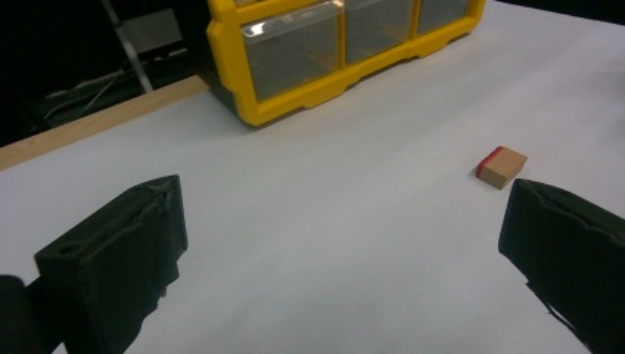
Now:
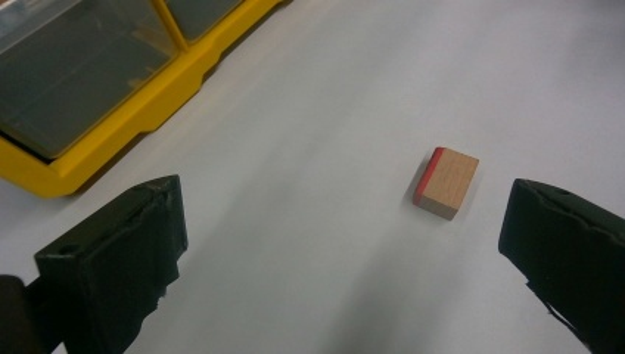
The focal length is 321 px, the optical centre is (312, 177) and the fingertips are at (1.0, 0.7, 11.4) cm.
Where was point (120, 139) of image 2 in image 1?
[291, 105]
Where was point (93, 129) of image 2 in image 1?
[280, 94]
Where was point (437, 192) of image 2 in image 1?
[494, 166]
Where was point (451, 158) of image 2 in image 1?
[508, 153]
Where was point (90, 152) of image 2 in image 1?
[276, 105]
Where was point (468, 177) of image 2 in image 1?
[517, 164]
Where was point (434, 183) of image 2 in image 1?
[493, 161]
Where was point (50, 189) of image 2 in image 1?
[251, 118]
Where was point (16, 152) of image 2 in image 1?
[252, 88]
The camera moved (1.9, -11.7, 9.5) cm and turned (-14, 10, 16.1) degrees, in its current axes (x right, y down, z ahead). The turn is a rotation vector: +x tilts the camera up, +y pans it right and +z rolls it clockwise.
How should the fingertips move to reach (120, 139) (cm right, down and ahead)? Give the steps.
In image 1: (291, 105)
Lens distortion: small
With the camera's turn undone = (291, 105) rotated by (14, -10, -16.1) degrees = (196, 31)
Shift in y = 31 - 139 = -108 px
Pixels from centre = 31 - 177 = -146 px
Depth = (focal length · move down - pixels from centre · move ahead) / shift = (321 · (-11.7) - (-146) · 9.5) / (-108) = (-3755.7 - (-1387)) / (-108) = -2368.7 / (-108) = 21.9 cm
Right of the camera ≈ -13.3 cm
Down from the camera ≈ -2.6 cm
From the fingertips = (right, down, depth) - fingertips = (-13.3, -2.6, 21.9) - (1.0, 0.7, 11.4) = (-14.3, -3.3, 10.5) cm
Would the fingertips close on that exact spot? no
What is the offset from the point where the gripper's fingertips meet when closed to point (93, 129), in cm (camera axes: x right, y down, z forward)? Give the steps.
In image 1: (280, 94)
Lens distortion: small
With the camera's turn undone = (280, 94) rotated by (14, -10, -16.1) degrees = (179, 21)
Shift in y = 21 - 129 = -108 px
Pixels from centre = 21 - 177 = -156 px
Depth = (focal length · move down - pixels from centre · move ahead) / shift = (321 · (-11.7) - (-156) · 9.5) / (-108) = (-3755.7 - (-1482)) / (-108) = -2273.7 / (-108) = 21.1 cm
Right of the camera ≈ -14.6 cm
Down from the camera ≈ -3.2 cm
From the fingertips = (right, down, depth) - fingertips = (-14.6, -3.2, 21.1) - (1.0, 0.7, 11.4) = (-15.6, -3.9, 9.7) cm
Would the fingertips close on that exact spot? no
